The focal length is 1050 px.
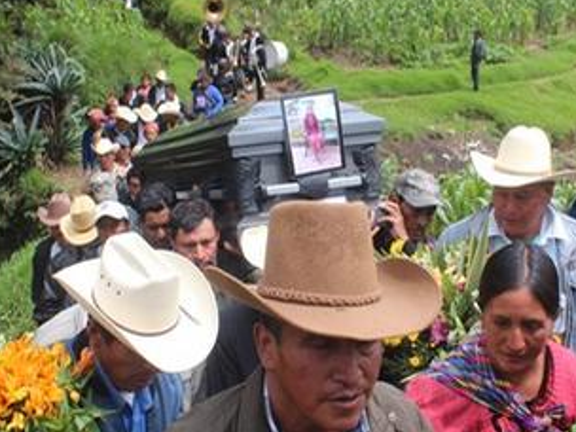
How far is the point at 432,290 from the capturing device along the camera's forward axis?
2.71m

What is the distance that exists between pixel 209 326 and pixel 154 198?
8.77 feet

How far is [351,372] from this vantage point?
2.36m

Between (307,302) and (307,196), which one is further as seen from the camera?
(307,196)

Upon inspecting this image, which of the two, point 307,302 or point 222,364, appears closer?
point 307,302

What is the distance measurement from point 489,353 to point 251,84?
1758 cm

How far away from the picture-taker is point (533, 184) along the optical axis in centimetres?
459

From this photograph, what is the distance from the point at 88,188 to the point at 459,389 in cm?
558

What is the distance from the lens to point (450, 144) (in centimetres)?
2123

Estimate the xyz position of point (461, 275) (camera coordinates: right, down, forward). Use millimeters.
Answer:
(733, 252, 4419)

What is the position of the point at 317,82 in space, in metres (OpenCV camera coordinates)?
(0.69, -3.10, 24.63)

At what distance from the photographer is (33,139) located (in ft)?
59.8

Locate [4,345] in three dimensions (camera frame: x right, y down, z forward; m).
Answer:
(-0.82, 0.38, 3.06)

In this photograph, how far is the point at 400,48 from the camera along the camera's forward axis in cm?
2775

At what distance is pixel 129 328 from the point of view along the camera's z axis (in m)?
3.05

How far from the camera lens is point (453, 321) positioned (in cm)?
417

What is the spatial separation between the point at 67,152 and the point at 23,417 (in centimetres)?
1728

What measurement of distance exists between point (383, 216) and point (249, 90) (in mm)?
15085

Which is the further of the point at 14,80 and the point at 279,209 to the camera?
the point at 14,80

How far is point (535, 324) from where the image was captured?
10.4 ft

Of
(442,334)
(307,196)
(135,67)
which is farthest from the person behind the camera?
(135,67)

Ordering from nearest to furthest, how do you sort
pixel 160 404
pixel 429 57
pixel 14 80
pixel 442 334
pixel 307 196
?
pixel 160 404 < pixel 442 334 < pixel 307 196 < pixel 14 80 < pixel 429 57

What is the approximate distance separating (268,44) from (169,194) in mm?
15092
